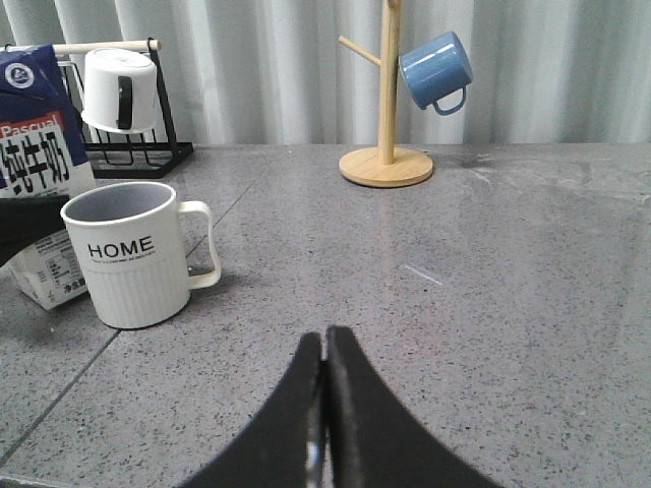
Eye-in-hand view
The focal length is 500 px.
depth offset the point at x=610, y=101 relative to the point at x=554, y=220 (cm) = 21.2
camera-to-point at x=209, y=223 distance (cm) = 40.7
3D dist the point at x=394, y=275 to the point at x=554, y=220 (cm) = 20.3
dist the point at x=233, y=405 to the point at x=352, y=295 (cm) = 14.3
